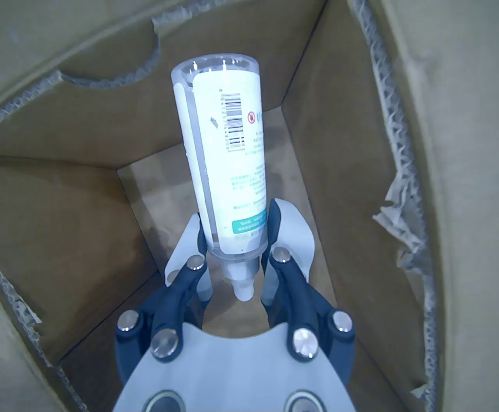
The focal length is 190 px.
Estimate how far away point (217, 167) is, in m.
0.086
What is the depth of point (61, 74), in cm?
7.7
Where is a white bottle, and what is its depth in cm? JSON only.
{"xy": [217, 89], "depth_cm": 7.5}
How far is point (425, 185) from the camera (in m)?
0.072
